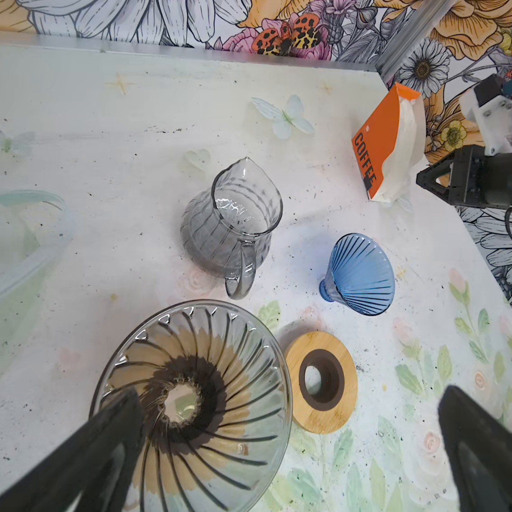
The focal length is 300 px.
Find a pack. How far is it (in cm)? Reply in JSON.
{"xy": [379, 151], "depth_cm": 51.4}
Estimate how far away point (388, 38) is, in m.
0.72
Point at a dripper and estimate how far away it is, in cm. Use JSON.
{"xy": [198, 371], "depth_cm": 22.6}
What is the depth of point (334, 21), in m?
0.60
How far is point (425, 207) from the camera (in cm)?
61.6
